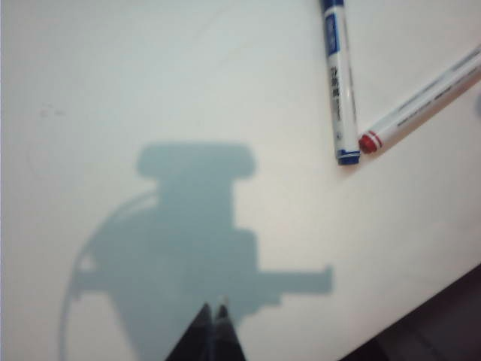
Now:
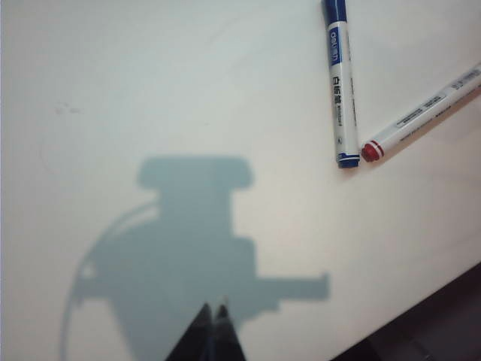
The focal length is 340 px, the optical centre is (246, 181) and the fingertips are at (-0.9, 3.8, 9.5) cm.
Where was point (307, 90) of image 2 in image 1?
[303, 83]
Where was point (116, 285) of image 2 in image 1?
[116, 278]
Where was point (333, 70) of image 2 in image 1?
[330, 60]
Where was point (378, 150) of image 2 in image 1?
[376, 141]
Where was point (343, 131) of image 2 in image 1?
[342, 127]
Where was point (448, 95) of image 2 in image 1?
[446, 78]
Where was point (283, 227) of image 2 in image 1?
[285, 221]
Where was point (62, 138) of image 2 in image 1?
[49, 139]
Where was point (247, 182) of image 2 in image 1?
[250, 170]
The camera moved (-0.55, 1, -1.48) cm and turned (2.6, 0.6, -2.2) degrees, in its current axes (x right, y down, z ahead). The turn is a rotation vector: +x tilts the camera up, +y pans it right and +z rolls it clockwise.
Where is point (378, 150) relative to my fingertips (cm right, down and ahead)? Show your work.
In image 1: (376, 141)
Lens distortion: small
Without the rotation = (376, 141) rotated by (-2.6, -0.6, 2.2) degrees = (373, 162)
Disparity in y = 162 − 150 = 12 px
Pixels from centre = 162 − 181 = -19 px
Depth = (focal length × move down − pixels from centre × move ahead) ÷ disparity = (340 × 1 − (-19) × (-1.48)) ÷ 12 = (340 − 28.12) ÷ 12 = 311.88 ÷ 12 = 26.0 cm
Right of the camera = (x − centre x) × depth ÷ focal length = (378 − 246) × 26.0 ÷ 340 = 10.1 cm
Down from the camera = (y − centre y) × depth ÷ focal length = (150 − 181) × 26.0 ÷ 340 = -2.4 cm
From the fingertips = (right, down, depth) − fingertips = (10.1, -2.4, 26.0) − (-0.9, 3.8, 9.5) = (11.0, -6.2, 16.5) cm
Is that point where the fingertips would close? no
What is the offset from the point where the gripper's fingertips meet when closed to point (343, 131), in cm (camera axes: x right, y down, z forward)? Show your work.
In image 1: (342, 127)
Lens distortion: small, but the point shifts too little to triangulate reliably
Estimated depth ≈ 26.5 cm
Right of the camera = (x − centre x) × depth ÷ focal length = (343 − 246) × 26.5 ÷ 340 = 7.6 cm
Down from the camera = (y − centre y) × depth ÷ focal length = (131 − 181) × 26.5 ÷ 340 = -3.9 cm
From the fingertips = (right, down, depth) − fingertips = (7.6, -3.9, 26.5) − (-0.9, 3.8, 9.5) = (8.5, -7.7, 17.0) cm
Is that point where the fingertips would close? no
